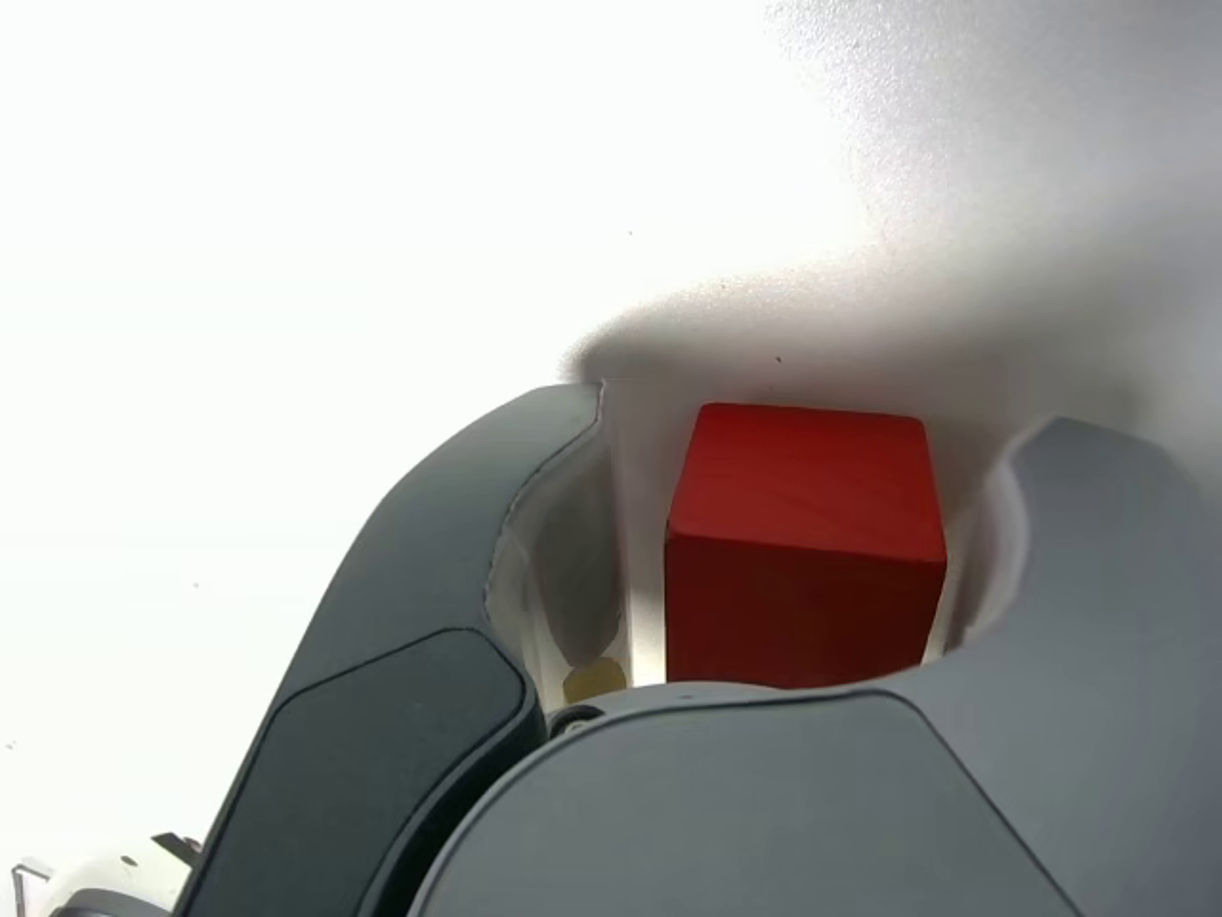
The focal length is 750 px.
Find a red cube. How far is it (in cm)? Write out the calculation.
Position in the image: (804, 530)
Endpoints: (667, 540), (944, 556)
Apparent span = √((944 − 667)² + (556 − 540)²) = 277 px
Actual span ≈ 3.8 cm
Distance = focal length × actual span / apparent span = 750 × 3.8 / 277 = 10.3 cm
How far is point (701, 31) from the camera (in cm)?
10.9
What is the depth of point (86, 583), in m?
0.232
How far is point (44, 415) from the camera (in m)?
0.192
